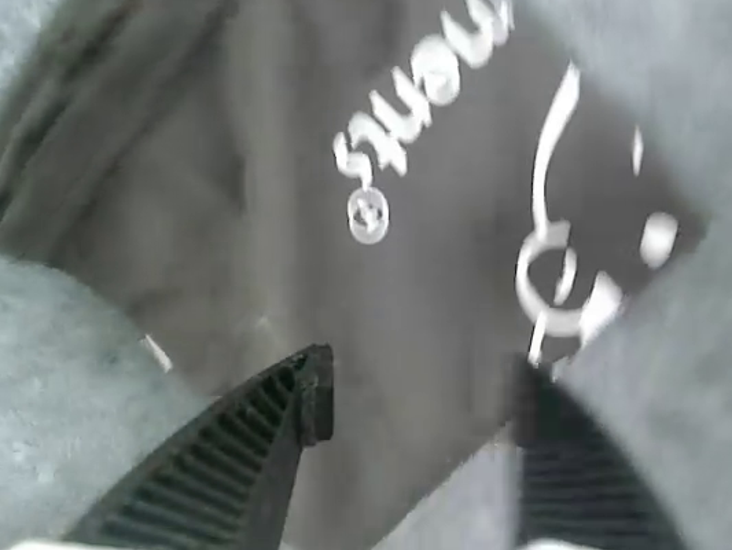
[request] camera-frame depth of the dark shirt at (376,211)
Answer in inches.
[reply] About 7.6in from the camera.
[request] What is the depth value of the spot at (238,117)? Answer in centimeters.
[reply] The camera is 19.1cm from the spot at (238,117).
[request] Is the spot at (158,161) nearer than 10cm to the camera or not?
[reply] No.
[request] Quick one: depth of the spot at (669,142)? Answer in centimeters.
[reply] Roughly 18.5cm from the viewpoint.
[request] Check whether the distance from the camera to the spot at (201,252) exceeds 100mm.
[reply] Yes.
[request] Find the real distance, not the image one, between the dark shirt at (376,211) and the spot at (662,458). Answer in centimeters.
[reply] My estimate is 12.7cm.
